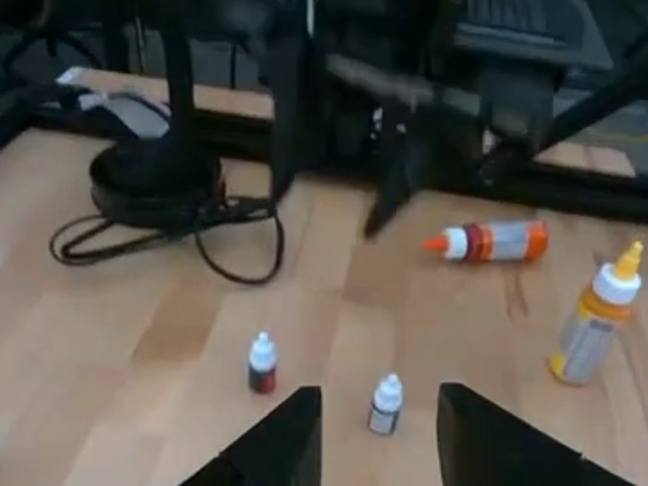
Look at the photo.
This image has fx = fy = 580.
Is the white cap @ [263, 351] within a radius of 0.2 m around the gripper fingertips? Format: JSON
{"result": false}

